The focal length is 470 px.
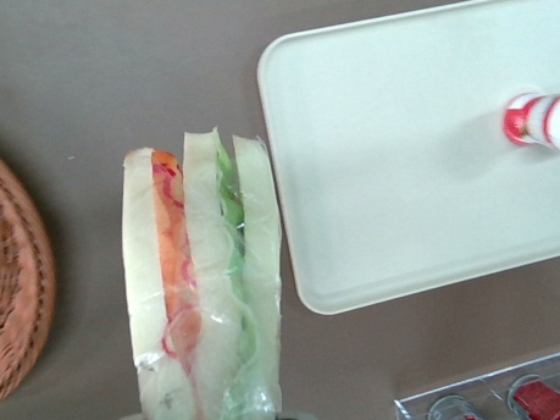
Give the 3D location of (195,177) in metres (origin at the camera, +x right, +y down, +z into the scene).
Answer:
(-0.029, -0.011, 0.159)

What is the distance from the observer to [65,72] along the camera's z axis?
382 millimetres

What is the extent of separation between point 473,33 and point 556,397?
373 mm

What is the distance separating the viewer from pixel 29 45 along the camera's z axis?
37.2cm

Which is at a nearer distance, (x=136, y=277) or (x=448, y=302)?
(x=136, y=277)

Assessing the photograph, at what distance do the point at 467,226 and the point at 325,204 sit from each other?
0.153 m

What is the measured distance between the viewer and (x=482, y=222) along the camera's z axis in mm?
492

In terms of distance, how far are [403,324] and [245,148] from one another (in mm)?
379

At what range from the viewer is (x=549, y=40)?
0.464 metres

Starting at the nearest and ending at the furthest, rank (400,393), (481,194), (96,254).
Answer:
(96,254) → (481,194) → (400,393)

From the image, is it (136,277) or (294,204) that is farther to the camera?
(294,204)

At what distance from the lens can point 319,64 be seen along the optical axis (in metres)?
0.422

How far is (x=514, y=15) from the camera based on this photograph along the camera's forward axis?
451 millimetres

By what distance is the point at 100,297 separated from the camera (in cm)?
42.8

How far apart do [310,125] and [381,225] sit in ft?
0.400

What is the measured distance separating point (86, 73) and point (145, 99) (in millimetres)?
53

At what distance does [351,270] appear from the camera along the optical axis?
474mm

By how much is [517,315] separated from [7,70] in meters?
0.554

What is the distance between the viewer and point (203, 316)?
0.126 m

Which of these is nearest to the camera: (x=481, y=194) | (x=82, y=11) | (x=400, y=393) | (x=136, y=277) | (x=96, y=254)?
(x=136, y=277)

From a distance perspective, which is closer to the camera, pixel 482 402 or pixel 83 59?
pixel 83 59

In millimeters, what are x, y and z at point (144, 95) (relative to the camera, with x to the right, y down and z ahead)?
(-116, -98, 399)

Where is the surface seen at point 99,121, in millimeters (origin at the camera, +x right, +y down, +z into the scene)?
(-155, -76, 396)
